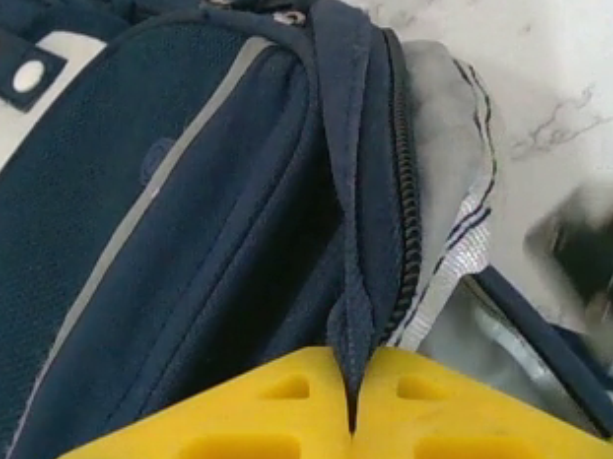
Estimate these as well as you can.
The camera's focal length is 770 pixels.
Of point (140, 438) and point (68, 64), the one farther from the camera is point (68, 64).
Of point (389, 22) and point (446, 458), the one farther from the camera is point (389, 22).
Of point (493, 458) and point (519, 148), the one farther from the camera is point (519, 148).
The real-world distance between point (68, 64) and point (377, 440) is approximately 28 cm.
Relative to the camera, point (377, 440) sits at a depth of 7 cm.
